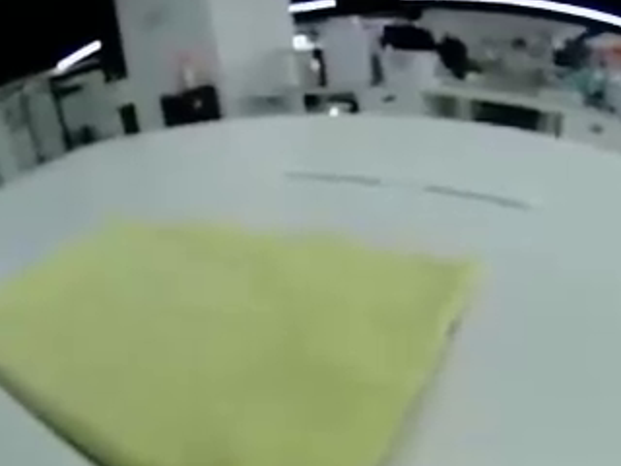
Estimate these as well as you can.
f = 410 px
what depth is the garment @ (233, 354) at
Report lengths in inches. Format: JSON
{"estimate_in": 7.2}
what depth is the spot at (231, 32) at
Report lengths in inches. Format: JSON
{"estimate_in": 104.5}
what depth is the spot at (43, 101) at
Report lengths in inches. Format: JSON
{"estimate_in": 188.5}
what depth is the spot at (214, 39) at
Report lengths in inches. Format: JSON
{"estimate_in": 100.0}
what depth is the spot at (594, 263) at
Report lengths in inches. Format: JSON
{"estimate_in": 10.9}
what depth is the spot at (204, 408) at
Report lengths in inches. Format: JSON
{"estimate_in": 6.0}
